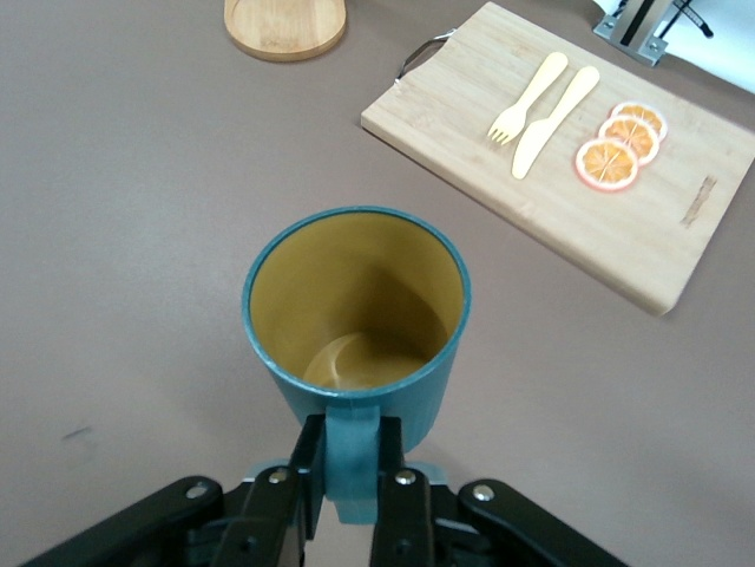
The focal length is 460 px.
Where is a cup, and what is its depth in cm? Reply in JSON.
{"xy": [355, 301], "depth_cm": 22.7}
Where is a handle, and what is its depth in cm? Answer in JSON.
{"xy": [551, 67], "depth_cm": 47.6}
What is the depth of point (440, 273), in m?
0.182
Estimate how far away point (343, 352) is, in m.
0.248
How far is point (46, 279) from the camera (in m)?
0.378
